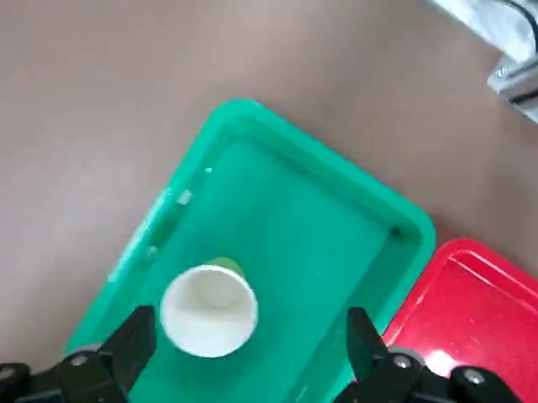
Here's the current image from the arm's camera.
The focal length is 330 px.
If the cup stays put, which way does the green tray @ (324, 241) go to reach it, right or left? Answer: Left
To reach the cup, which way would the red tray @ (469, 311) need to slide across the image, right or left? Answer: Left
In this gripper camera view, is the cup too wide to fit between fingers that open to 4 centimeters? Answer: Yes
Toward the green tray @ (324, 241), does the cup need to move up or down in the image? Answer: Up
